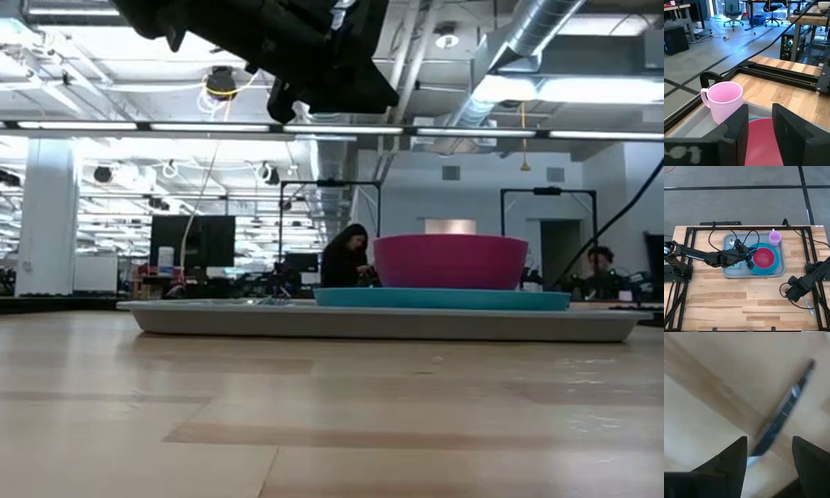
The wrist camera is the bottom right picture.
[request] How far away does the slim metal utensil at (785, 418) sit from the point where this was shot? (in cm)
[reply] about 12.8 centimetres
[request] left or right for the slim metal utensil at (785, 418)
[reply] right
